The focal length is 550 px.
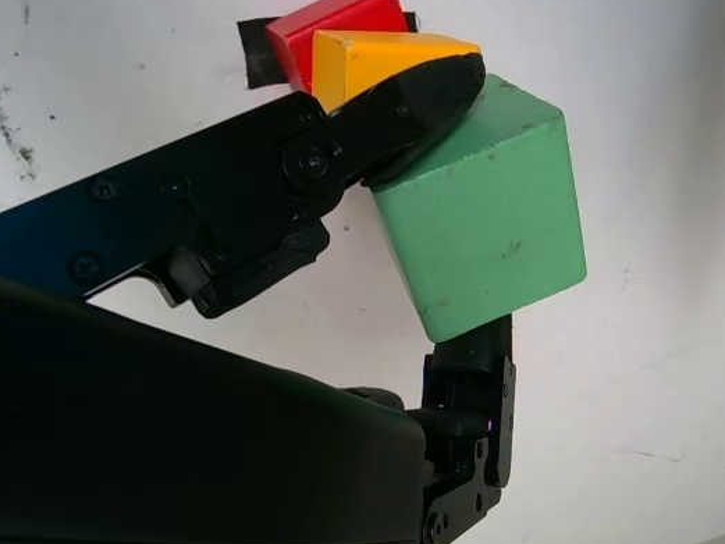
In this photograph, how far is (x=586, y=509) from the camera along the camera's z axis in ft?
1.784

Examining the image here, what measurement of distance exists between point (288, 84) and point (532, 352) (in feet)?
0.870

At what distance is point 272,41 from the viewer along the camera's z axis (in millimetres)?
245

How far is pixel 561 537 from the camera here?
55.5 cm

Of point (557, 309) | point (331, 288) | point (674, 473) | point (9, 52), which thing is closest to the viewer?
point (9, 52)

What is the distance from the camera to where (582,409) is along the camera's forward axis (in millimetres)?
463

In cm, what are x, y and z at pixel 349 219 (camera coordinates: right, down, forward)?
(-0.7, -3.0, 31.0)

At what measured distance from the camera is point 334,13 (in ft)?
0.703

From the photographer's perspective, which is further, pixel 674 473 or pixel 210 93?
pixel 674 473

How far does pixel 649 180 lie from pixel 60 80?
34.7cm

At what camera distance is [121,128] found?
255 mm

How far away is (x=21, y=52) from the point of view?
0.755 ft

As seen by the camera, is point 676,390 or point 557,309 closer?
point 557,309

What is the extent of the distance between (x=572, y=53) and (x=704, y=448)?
1.564 feet

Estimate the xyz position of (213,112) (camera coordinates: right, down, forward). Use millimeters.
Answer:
(-71, -76, 263)

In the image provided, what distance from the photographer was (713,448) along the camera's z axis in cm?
57.1

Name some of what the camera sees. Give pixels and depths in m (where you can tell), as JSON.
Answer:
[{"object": "green block", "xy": [484, 206]}, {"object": "yellow block", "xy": [387, 54], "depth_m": 0.174}]
